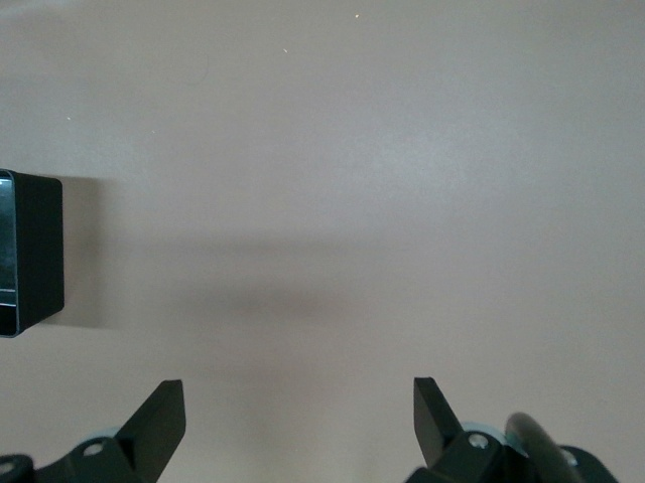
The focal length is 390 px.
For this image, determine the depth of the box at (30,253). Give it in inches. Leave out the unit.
22.4

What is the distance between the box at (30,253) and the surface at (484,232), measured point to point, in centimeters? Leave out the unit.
67.8

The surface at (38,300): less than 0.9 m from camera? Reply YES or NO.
YES

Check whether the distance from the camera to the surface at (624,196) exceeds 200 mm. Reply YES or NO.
YES

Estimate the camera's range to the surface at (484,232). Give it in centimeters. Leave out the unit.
59.2

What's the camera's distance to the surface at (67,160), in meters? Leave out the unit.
0.634

